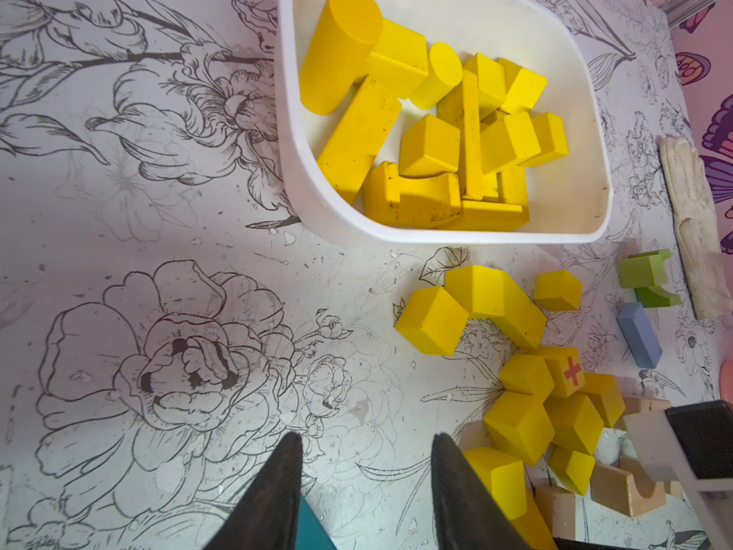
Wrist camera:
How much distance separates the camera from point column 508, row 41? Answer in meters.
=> Approximately 0.239 m.
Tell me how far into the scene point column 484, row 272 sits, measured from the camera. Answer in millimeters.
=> Approximately 215 mm.
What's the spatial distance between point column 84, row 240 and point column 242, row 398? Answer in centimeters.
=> Approximately 9.9 cm.
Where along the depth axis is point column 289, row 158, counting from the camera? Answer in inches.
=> Approximately 5.7 in.
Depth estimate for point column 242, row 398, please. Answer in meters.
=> Approximately 0.165 m.
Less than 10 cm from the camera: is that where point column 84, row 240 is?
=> No.
